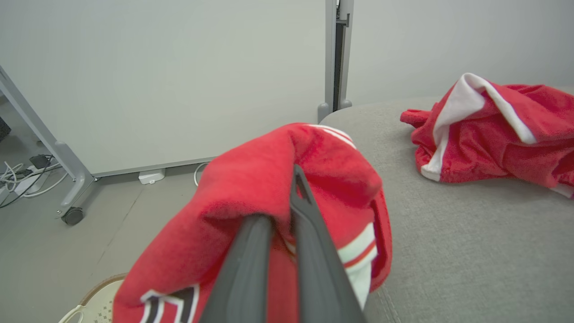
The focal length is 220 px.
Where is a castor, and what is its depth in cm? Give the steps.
Location: (71, 216)
Opposite edges: (66, 223), (81, 208)
Span in pixels = sqrt((81 - 66)^2 + (223 - 208)^2) = 21 px
Physical span ≈ 6.9 cm
Depth = focal length * physical span / span in pixels = 220 * 6.9 / 21 = 72.3 cm
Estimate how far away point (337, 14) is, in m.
0.619
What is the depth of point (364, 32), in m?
0.639
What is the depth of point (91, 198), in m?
0.861
